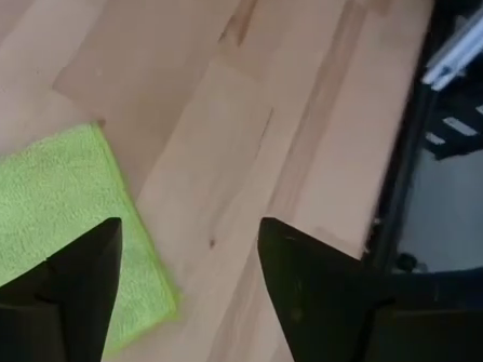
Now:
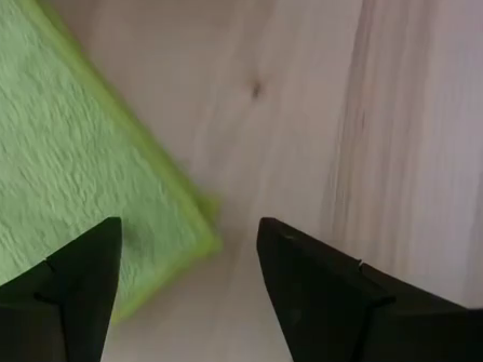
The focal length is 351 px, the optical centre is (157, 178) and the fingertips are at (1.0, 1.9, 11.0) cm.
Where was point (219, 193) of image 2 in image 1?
[184, 289]
